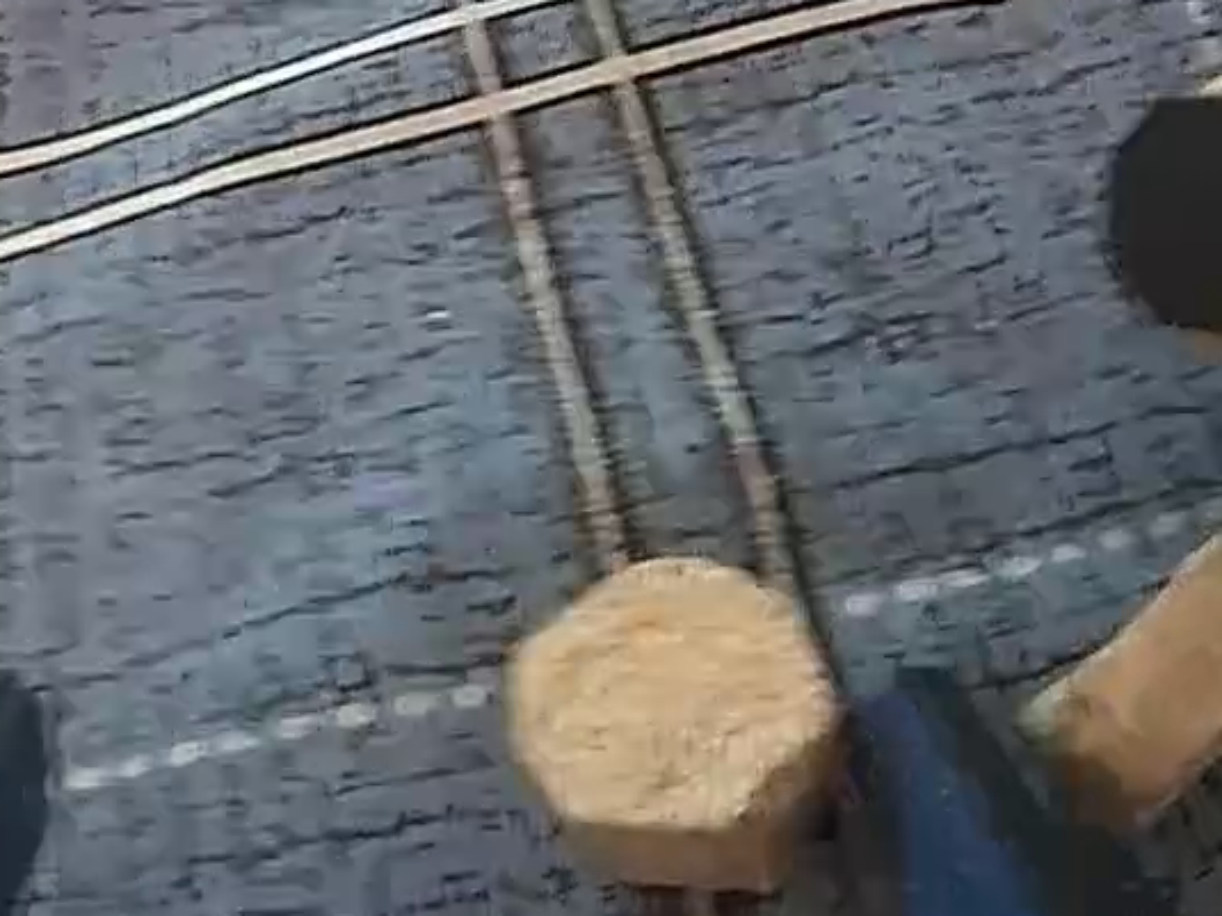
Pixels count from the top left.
- more remote of the tablecloth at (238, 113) and the hexagonal chunk: the tablecloth
- the hexagonal chunk_width: 1 inch
- measured distance the tablecloth to the hexagonal chunk at (677, 757): 4 inches
